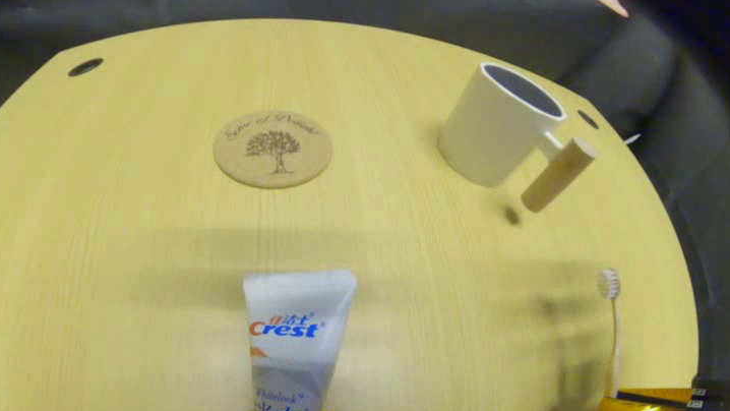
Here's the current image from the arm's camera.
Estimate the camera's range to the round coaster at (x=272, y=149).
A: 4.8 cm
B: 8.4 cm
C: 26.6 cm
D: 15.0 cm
C
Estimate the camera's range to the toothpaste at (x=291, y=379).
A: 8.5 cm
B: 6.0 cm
A
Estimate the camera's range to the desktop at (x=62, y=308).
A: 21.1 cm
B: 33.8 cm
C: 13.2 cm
C
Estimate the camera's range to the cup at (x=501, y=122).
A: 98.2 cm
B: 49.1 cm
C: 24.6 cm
C
